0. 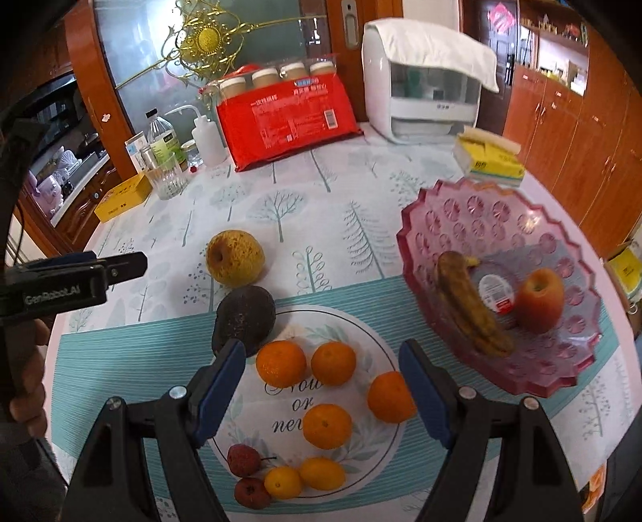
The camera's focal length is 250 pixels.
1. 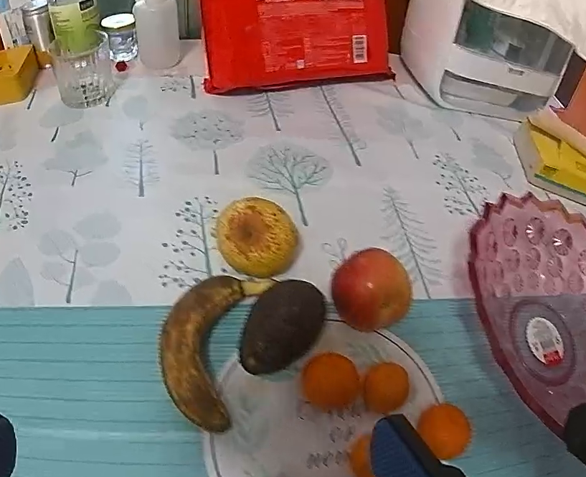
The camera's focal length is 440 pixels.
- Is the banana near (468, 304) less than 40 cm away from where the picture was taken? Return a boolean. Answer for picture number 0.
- True
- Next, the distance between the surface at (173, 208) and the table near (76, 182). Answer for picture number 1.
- 11.9 cm
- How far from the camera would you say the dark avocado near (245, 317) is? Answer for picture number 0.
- 21.4 cm
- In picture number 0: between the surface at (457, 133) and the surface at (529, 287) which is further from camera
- The surface at (457, 133)
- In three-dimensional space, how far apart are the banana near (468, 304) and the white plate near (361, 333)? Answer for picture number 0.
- 10.9 cm
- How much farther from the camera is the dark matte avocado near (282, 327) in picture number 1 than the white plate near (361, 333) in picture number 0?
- 7.8 cm
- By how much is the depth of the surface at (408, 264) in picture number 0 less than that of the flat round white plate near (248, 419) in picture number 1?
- 11.2 cm
